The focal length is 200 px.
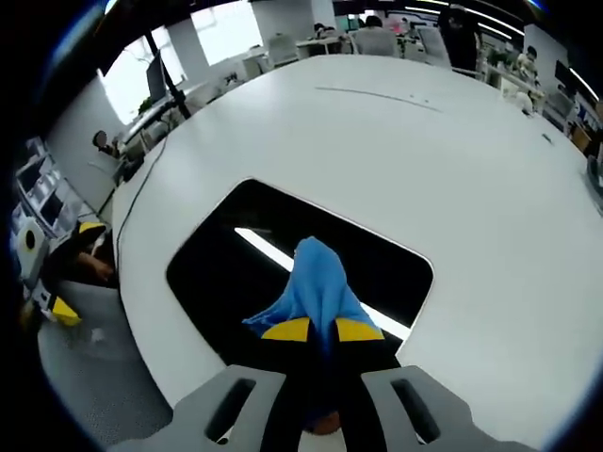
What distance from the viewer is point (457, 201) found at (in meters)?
0.160

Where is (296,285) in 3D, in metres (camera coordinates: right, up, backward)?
(-0.010, -0.034, -0.119)

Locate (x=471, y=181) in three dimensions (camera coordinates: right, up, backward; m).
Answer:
(0.181, 0.056, -0.169)

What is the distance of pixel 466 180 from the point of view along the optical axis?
171 mm

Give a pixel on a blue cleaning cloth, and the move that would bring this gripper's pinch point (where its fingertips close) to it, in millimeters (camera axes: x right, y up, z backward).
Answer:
(316, 282), offset (-9, 24, 12)

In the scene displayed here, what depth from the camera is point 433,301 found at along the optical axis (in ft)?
0.392

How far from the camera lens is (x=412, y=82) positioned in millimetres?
364

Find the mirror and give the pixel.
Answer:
(236, 263)

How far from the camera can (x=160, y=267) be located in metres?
0.186

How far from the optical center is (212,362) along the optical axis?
0.123 meters

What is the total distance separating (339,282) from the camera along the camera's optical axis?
11.5 cm

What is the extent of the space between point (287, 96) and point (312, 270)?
0.435 meters

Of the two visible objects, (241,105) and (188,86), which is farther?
(188,86)

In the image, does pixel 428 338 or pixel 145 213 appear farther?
pixel 145 213

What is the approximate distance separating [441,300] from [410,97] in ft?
1.263

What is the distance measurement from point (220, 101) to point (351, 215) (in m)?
0.670

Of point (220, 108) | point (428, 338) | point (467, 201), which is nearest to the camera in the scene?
point (428, 338)

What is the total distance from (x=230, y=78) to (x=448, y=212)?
5.161 metres

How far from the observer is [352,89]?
0.352 metres
